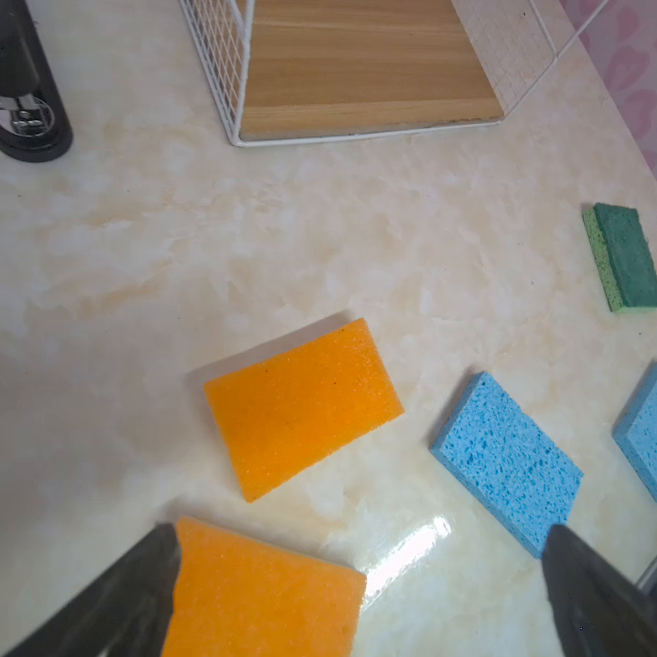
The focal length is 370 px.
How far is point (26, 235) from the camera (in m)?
0.22
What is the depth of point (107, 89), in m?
0.26
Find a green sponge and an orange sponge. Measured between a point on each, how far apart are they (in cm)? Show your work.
Green sponge: at (613, 230), depth ≈ 41.5 cm
Orange sponge: at (296, 405), depth ≈ 23.5 cm
Difference across the image ≈ 35.8 cm
Depth difference = 41.5 − 23.5 = 18.0 cm
Straight-line distance = √(difference across the image² + depth difference²) = √(35.8² + 18.0²) = 40.1 cm
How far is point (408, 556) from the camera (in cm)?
25.6
